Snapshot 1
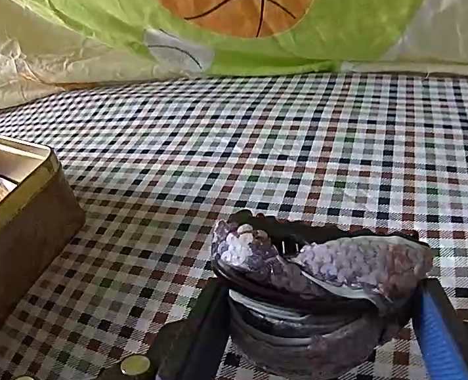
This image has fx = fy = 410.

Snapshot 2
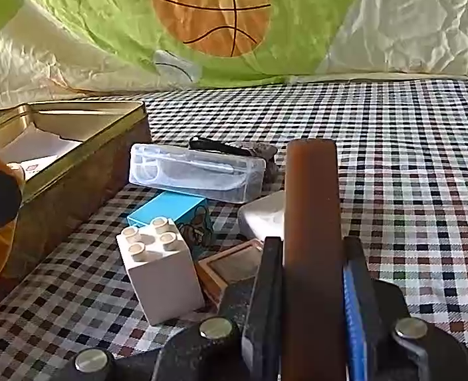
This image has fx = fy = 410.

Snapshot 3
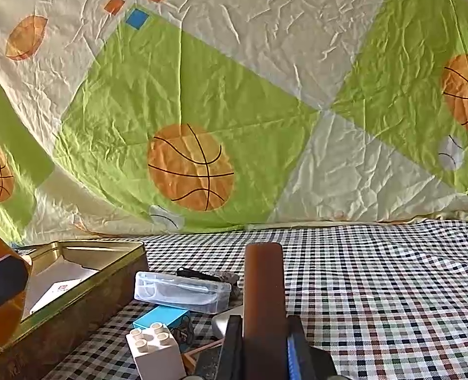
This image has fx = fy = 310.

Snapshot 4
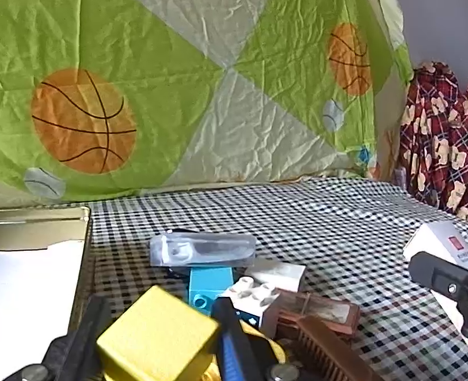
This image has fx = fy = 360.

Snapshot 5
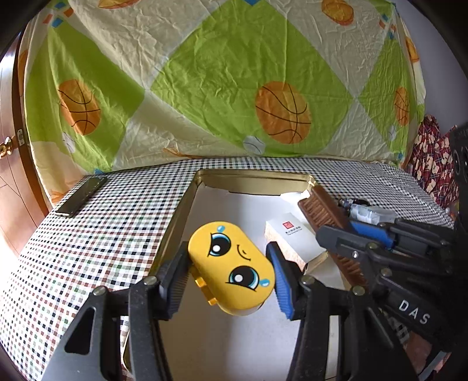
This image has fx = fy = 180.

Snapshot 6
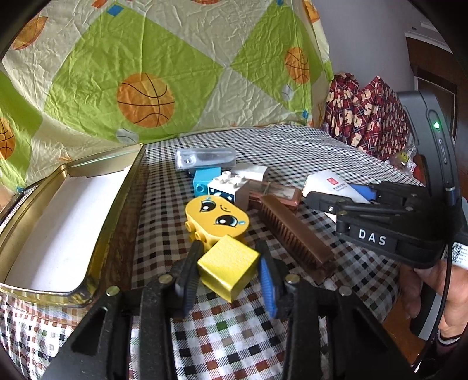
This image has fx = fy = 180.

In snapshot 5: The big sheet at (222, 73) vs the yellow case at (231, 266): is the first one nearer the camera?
no
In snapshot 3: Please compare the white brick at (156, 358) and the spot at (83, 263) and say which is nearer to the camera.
the white brick at (156, 358)
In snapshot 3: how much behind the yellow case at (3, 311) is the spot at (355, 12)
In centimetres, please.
34.9 centimeters
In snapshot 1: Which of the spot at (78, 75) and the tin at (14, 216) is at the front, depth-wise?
the tin at (14, 216)
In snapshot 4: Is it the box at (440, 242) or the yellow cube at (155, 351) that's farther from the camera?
the box
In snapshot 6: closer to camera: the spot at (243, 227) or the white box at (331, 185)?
the spot at (243, 227)
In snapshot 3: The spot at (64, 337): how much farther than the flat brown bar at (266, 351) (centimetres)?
12.5 centimeters
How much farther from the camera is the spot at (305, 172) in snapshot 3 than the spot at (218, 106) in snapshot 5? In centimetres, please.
14.8 centimeters
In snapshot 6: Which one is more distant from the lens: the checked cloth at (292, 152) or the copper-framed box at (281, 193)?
the checked cloth
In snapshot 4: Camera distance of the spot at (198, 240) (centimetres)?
25.7 centimeters
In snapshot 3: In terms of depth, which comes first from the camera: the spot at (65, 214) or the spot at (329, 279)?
the spot at (329, 279)
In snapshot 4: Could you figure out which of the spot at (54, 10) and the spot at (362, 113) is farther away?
the spot at (362, 113)
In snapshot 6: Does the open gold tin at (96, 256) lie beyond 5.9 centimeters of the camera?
yes
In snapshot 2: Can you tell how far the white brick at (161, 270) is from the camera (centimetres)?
18.5 centimeters
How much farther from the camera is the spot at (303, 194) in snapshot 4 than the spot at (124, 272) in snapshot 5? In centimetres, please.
42.4 centimeters
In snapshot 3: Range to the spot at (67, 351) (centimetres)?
21.6 centimeters
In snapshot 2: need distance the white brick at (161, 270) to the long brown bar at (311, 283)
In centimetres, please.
9.9 centimeters
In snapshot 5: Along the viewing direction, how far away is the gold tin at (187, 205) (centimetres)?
24.5 centimeters
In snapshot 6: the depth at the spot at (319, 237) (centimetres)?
15.8 centimeters
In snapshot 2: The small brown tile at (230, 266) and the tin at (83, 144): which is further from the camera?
the tin
